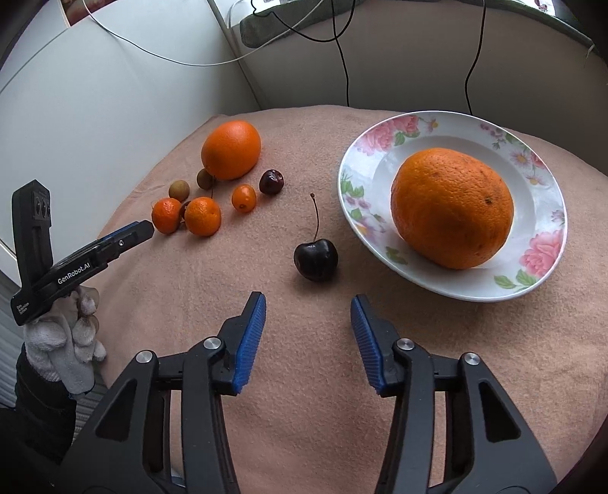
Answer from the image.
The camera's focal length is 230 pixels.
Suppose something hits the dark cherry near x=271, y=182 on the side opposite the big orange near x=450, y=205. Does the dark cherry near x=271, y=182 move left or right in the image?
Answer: Right
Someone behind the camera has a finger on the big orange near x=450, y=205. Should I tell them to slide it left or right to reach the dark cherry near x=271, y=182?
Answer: Left
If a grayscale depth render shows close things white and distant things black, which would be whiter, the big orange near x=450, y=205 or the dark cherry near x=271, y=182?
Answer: The big orange
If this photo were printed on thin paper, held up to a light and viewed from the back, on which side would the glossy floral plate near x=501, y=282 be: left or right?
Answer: Left
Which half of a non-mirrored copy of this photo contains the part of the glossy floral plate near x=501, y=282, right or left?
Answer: Right
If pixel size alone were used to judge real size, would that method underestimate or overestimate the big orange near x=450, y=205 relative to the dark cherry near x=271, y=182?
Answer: Overestimate
